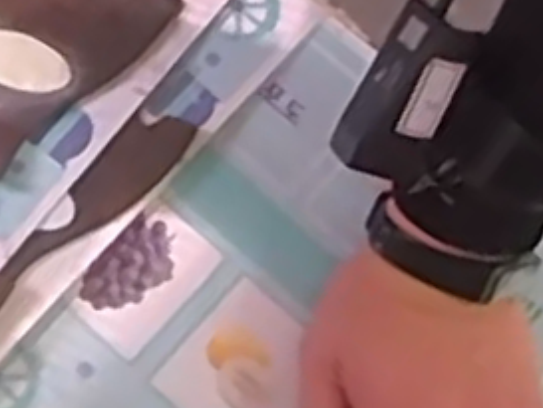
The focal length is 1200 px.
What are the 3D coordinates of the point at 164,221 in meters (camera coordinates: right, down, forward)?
(-0.050, 0.009, 0.569)

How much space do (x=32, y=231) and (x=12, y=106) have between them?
6.1 centimetres

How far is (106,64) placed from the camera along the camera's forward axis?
1.885 ft

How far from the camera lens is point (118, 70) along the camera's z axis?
57.5 centimetres

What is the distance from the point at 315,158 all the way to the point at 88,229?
0.381 ft

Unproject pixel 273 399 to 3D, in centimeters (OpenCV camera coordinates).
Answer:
(0.0, 8.7, 55.4)

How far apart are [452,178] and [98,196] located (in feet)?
0.522

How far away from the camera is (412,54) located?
47.2cm

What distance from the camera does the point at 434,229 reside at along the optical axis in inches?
21.35

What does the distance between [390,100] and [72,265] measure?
0.546 ft

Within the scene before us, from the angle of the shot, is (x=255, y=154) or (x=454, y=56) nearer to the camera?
(x=454, y=56)

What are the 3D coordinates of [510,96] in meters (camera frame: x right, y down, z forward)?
(0.091, -0.042, 0.490)

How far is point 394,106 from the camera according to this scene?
0.479 m

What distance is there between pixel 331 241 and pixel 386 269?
34 millimetres

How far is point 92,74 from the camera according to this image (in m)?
0.571

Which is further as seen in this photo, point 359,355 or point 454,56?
point 359,355

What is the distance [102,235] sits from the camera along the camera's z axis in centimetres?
55.5

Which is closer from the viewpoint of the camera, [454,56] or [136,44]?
[454,56]

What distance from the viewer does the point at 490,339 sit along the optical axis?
0.539 m

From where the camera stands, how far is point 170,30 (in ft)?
1.926
